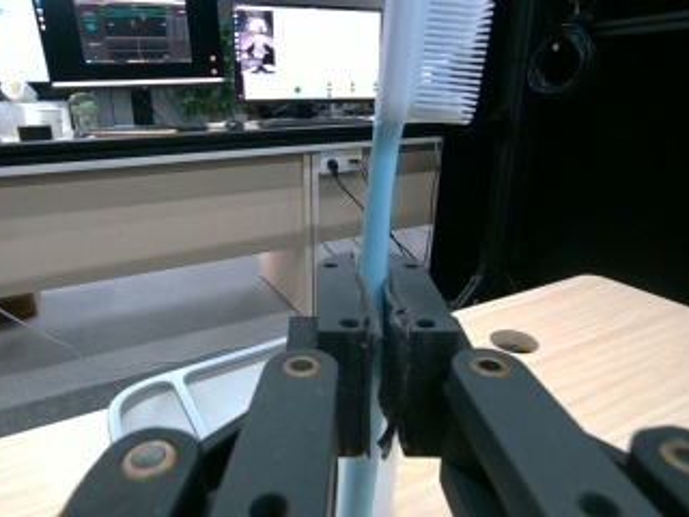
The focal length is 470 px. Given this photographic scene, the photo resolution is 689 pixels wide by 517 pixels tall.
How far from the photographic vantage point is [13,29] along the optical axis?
3.287 meters

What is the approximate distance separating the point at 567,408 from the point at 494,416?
400 mm

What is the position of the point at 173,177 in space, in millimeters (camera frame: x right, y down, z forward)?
(-539, -253, 1448)

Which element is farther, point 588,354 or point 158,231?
point 158,231

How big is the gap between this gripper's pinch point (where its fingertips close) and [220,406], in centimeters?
18.5

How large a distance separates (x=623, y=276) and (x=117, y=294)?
78.30 inches

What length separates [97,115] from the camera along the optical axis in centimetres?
164.5

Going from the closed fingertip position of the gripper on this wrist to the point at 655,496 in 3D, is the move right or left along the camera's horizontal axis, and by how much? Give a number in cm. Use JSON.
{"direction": "right", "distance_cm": 2.9}

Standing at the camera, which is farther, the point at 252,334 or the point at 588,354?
the point at 252,334

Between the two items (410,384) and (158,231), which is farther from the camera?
(158,231)

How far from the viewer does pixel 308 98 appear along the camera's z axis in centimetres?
186.1

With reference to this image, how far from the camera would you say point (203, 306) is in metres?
2.008

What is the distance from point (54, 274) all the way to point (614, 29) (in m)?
1.645

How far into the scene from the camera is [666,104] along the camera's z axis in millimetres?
1074

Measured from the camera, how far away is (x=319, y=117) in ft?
6.434

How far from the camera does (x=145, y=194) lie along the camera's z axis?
4.669 feet

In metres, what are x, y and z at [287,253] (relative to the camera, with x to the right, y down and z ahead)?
(-0.239, -0.022, 1.934)

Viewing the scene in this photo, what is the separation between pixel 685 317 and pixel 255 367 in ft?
1.762

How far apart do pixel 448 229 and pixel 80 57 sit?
1.370 metres

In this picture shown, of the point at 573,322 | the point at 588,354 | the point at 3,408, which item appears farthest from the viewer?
the point at 3,408

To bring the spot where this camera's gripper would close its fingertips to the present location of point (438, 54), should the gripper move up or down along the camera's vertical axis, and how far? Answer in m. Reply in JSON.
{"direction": "up", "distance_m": 0.047}

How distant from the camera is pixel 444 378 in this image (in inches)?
3.17

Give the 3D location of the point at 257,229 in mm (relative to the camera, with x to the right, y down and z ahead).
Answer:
(-312, -103, 1658)

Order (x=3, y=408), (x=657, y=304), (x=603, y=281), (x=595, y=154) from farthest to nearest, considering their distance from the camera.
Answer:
(x=3, y=408) > (x=595, y=154) > (x=603, y=281) > (x=657, y=304)

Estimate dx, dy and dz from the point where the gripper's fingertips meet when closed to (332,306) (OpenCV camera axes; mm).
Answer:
(-8, 2, -26)

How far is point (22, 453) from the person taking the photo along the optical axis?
34.3 centimetres

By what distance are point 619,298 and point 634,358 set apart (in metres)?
0.152
